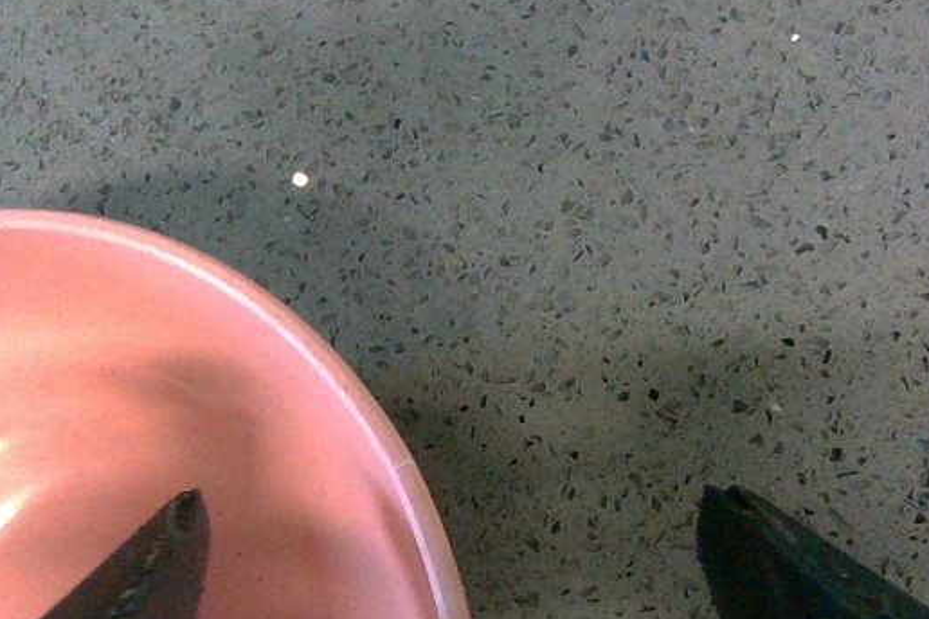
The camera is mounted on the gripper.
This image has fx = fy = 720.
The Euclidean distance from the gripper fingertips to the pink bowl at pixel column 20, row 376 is 79 mm.
